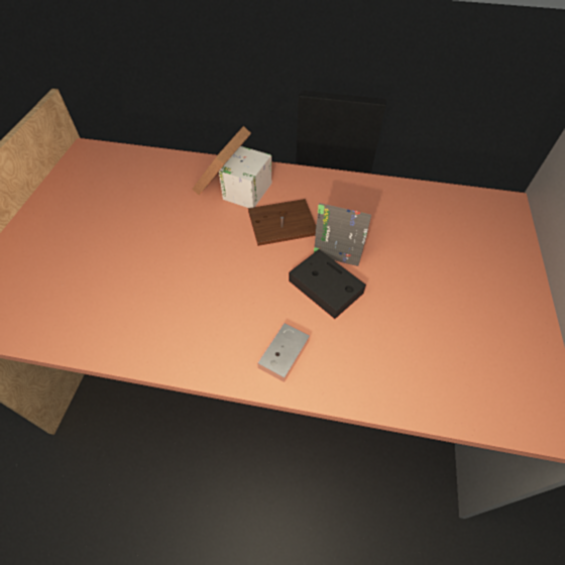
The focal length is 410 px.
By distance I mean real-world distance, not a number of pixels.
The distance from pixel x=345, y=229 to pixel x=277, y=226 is 24 centimeters.
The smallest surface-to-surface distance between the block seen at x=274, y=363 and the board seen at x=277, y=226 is 29 centimeters.
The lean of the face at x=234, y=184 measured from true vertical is 0°.
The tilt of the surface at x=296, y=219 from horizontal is 0°.
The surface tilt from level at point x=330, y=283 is 0°.
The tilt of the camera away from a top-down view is 36°.
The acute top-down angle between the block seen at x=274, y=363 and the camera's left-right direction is 60°.
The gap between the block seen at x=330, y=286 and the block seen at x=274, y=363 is 9 centimeters.
